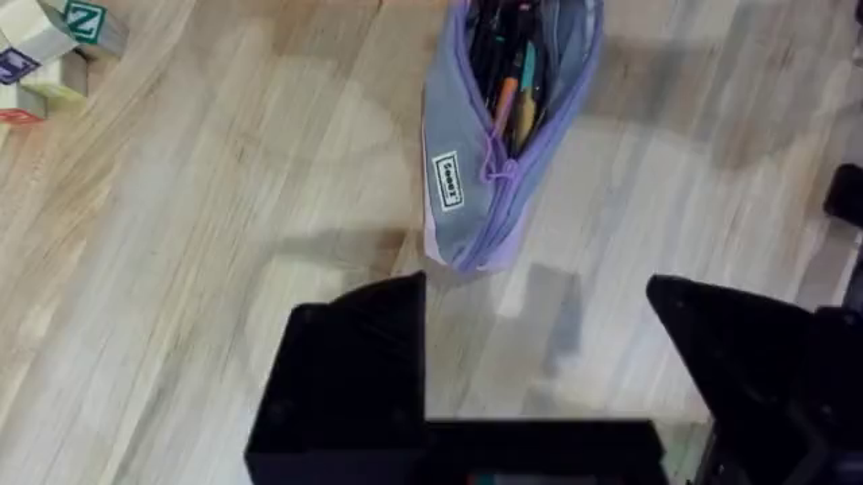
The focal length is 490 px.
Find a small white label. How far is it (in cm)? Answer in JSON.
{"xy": [445, 162], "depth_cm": 34.4}
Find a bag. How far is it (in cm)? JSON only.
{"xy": [480, 182], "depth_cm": 32.3}
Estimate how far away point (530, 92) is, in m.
0.363
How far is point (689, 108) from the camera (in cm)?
41.2
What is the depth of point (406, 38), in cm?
40.4
